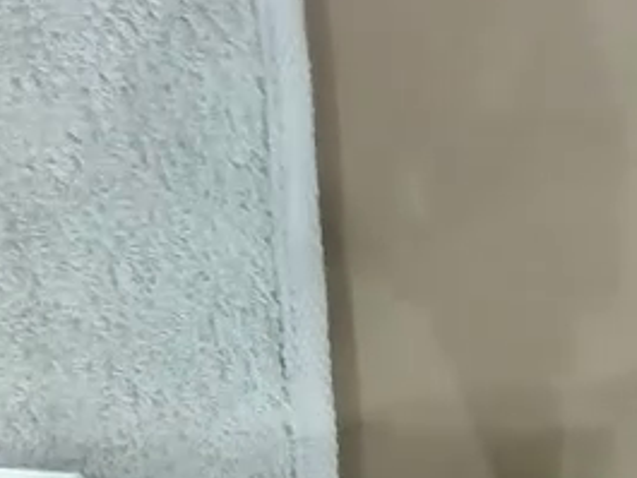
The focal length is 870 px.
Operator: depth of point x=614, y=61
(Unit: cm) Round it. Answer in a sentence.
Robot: Point x=614, y=61 appears at a camera distance of 13 cm.
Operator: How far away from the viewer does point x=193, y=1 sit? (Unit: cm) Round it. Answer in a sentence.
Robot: The estimated depth of point x=193, y=1 from the camera is 12 cm.
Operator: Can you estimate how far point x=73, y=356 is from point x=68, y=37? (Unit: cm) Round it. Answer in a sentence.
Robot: The distance from point x=68, y=37 to point x=73, y=356 is 5 cm.
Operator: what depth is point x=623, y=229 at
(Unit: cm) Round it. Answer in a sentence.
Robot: Relative to the camera, point x=623, y=229 sits at a depth of 13 cm.
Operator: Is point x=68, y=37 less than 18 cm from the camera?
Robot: yes
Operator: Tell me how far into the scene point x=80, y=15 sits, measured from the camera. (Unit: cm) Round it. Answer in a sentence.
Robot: From the viewpoint of this photo, point x=80, y=15 is 12 cm away.
